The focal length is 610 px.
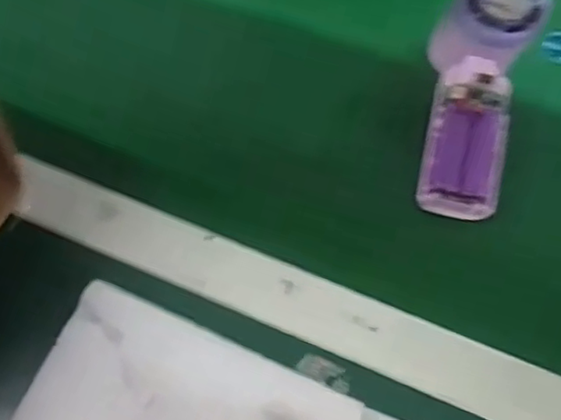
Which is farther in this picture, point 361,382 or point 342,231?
point 342,231

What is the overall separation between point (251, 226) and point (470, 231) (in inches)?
7.91

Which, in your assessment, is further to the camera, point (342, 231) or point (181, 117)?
point (342, 231)

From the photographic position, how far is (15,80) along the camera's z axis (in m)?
0.447

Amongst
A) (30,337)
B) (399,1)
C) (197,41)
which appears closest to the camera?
(30,337)

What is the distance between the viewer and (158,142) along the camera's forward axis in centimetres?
57.2

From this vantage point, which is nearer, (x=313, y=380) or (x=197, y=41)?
(x=313, y=380)

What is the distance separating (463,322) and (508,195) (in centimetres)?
12.3

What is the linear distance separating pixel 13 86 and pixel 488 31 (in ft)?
1.087

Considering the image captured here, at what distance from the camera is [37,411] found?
306 mm

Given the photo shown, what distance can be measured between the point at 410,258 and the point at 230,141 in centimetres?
20.9

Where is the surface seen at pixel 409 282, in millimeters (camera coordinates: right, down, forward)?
(118, 74, 635)

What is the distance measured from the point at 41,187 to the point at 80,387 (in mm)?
138

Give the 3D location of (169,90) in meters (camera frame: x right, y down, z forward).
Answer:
(-0.106, -0.110, 0.571)

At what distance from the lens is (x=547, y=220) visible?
60.6 centimetres

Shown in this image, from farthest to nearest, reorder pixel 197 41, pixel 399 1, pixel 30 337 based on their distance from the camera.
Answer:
1. pixel 399 1
2. pixel 197 41
3. pixel 30 337

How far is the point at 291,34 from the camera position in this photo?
0.618m

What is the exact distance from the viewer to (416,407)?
367 millimetres

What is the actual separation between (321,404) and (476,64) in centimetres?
25.7

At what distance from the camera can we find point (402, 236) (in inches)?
25.21

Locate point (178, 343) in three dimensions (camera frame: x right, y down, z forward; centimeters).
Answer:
(-5.9, 7.7, 34.1)

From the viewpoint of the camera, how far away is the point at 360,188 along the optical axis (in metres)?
0.646

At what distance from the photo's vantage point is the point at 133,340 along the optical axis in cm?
33.5
